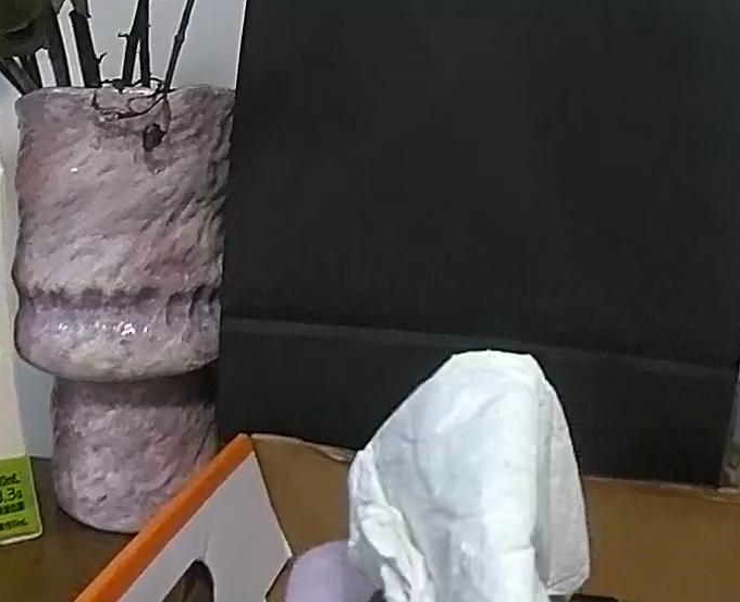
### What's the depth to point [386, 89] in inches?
14.5

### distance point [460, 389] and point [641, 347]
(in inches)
9.4

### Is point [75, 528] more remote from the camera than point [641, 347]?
Yes.

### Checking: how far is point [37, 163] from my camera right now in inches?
15.1

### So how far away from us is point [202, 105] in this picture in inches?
15.4

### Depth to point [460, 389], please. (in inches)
5.9

